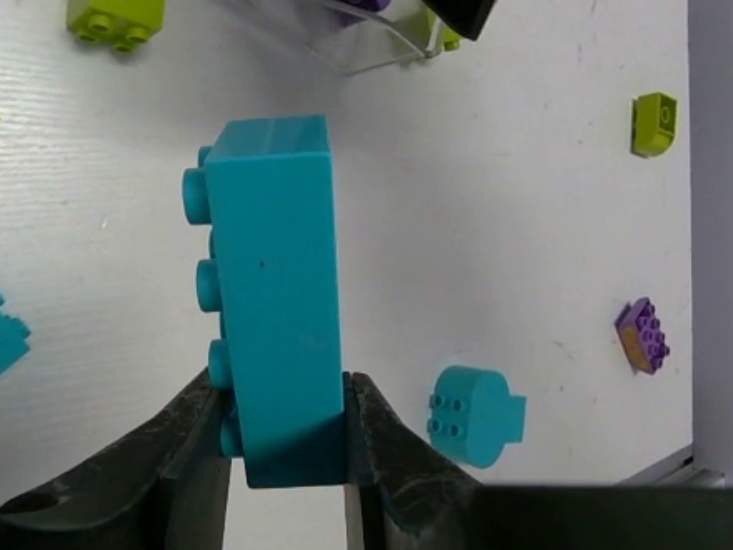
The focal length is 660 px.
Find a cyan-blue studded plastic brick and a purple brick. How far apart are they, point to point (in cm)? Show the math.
Cyan-blue studded plastic brick: at (260, 187), depth ≈ 10.2 cm
Purple brick: at (642, 334), depth ≈ 55.8 cm
Offset in the image plane ≈ 29.4 cm
Depth offset = 55.8 - 10.2 = 45.6 cm
Straight-line distance = √(offset in the image plane² + depth offset²) = √(29.4² + 45.6²) = 54.3 cm
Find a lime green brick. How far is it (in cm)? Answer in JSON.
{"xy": [115, 5], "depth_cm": 26.4}
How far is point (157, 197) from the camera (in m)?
0.312
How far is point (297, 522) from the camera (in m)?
0.373
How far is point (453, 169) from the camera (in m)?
0.434
